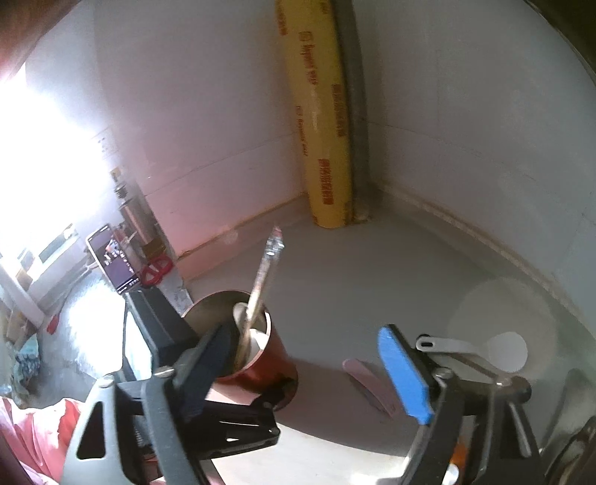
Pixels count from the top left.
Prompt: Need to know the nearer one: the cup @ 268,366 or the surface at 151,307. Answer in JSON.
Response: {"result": "surface at 151,307"}

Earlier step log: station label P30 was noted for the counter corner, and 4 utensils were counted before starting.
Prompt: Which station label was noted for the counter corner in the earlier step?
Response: The station label noted for the counter corner was P30.

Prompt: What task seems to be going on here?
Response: Putting utensils into a cup

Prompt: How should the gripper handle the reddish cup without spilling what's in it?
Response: Grip it firmly around the sides and keep it upright so the utensils inside don't tip out.

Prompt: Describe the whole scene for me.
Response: A two-jawed gripper is working over a grey counter in a tiled corner, with a reddish cup holding utensils near its left jaw and a white spoon lying by its right jaw. A tall yellow roll with red printing stands against the wall at the back. Bright light comes in on the left, where a phone and other items can be seen.

